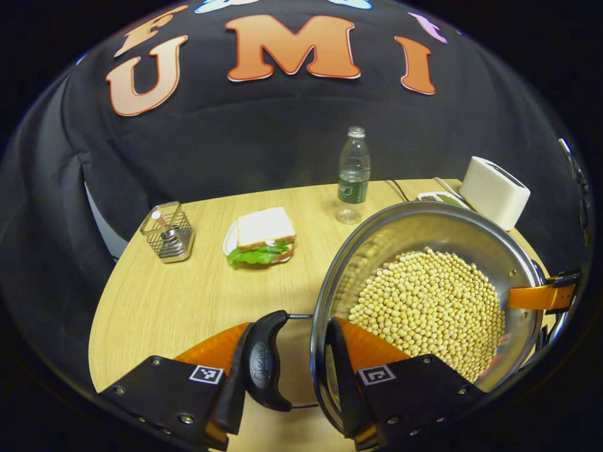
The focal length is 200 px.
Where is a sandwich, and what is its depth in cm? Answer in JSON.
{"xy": [265, 247], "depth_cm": 33.4}
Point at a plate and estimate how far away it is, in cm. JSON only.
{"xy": [231, 239], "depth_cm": 40.5}
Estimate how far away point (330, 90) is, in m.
0.385
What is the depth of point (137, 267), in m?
0.347
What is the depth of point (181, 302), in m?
0.284
